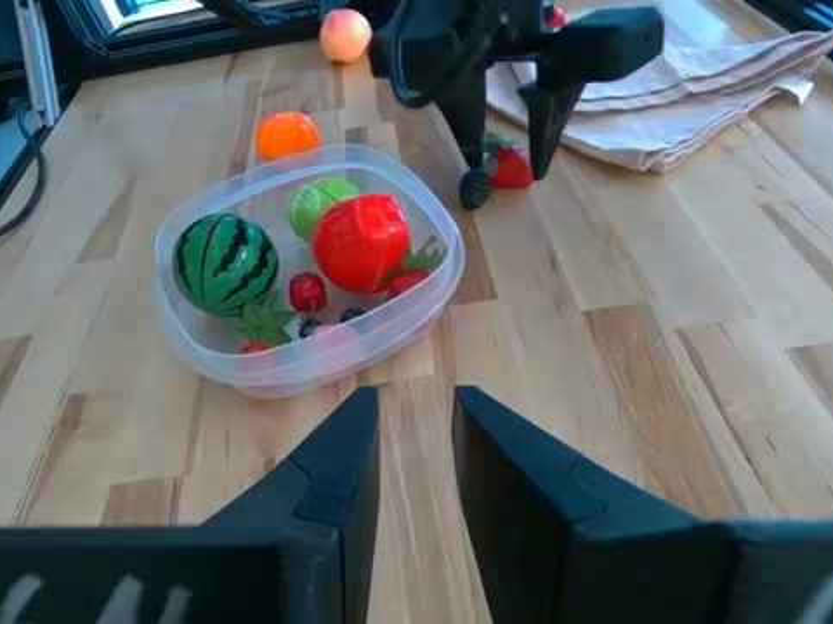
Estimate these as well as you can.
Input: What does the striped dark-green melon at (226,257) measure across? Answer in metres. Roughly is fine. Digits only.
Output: 0.06
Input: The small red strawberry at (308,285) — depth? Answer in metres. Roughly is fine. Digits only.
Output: 0.32
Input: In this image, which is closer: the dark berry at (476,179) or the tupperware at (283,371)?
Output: tupperware
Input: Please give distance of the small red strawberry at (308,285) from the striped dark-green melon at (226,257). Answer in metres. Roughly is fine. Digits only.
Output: 0.05
